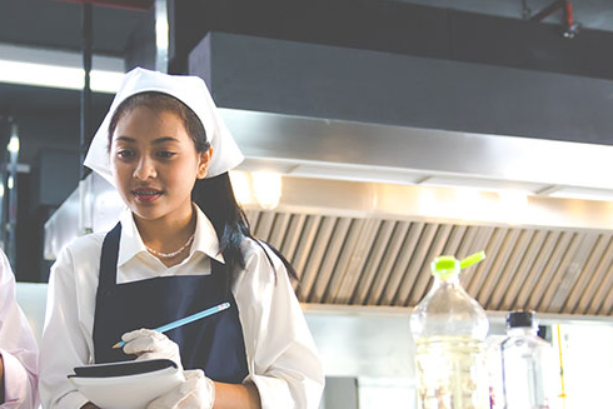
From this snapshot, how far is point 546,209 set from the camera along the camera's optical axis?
4.20 meters

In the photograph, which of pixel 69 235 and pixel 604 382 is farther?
pixel 604 382

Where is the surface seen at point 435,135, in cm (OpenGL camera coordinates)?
(40, 21, -314)

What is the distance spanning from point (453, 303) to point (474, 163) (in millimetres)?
2271

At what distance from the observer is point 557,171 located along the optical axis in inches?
137

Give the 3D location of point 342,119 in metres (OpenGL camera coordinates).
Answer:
(0.10, 0.25, -2.96)

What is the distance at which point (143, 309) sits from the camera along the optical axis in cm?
182

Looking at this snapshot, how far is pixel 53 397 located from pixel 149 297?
30cm

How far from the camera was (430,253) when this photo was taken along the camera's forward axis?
4.29 m

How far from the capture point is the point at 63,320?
1.77 m

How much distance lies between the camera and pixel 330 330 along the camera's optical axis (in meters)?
4.62

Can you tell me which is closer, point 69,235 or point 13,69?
point 69,235

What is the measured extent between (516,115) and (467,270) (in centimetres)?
125

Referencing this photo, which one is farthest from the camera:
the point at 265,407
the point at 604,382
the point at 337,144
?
the point at 604,382

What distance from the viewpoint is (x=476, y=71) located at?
3.25 m

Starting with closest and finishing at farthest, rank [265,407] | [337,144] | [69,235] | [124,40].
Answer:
[265,407], [337,144], [69,235], [124,40]

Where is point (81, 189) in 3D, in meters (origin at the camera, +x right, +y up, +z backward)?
(-0.78, 0.05, -3.32)

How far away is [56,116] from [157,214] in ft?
17.6

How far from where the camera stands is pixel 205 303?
1850mm

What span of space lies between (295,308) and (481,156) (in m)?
1.61

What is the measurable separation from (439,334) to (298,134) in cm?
189

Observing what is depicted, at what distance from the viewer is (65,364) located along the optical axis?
1.69 metres

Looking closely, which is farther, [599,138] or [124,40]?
[124,40]
